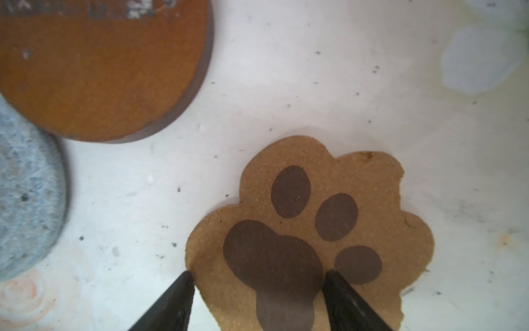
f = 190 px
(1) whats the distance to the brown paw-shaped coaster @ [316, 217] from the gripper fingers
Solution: 1.7 in
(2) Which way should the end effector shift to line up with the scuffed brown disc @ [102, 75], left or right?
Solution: left
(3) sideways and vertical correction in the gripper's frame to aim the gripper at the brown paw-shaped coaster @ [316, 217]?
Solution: 1.2 in right and 1.1 in up
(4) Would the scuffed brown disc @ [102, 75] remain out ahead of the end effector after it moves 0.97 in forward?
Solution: yes
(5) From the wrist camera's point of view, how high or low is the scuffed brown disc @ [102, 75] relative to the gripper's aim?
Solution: 3.5 in up
